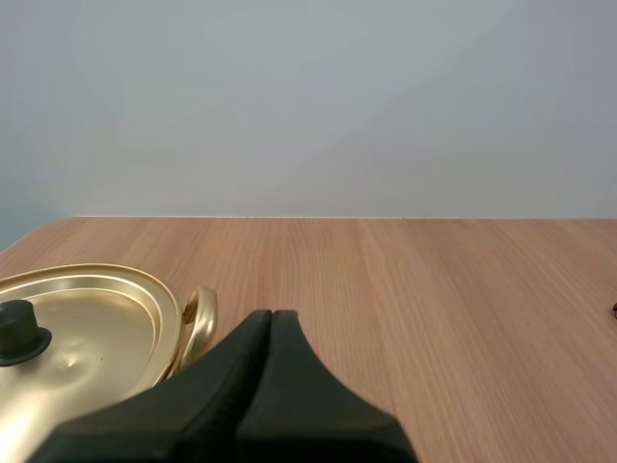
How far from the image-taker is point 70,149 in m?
0.452

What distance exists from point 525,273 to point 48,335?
1.366ft

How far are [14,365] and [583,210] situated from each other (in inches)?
24.03

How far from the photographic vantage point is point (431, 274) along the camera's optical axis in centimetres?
39.1

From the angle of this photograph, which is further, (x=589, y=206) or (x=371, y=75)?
(x=589, y=206)

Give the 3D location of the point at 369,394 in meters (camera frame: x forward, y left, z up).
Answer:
(0.262, -0.038, -0.115)

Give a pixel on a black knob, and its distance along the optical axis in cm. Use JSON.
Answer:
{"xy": [20, 331], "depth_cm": 19.3}

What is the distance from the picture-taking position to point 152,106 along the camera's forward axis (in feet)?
1.399

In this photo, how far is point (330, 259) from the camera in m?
0.414

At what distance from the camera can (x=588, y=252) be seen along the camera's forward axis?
0.431 metres

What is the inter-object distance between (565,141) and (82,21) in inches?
22.05

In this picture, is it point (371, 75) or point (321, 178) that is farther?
point (321, 178)

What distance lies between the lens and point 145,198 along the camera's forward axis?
1.593ft

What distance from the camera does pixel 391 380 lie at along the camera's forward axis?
27.3 centimetres

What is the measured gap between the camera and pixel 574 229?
1.578ft

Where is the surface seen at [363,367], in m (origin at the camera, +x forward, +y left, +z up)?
(0.284, -0.037, -0.103)

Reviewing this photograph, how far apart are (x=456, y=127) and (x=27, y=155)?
0.522 meters

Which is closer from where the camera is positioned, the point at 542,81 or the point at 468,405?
the point at 468,405
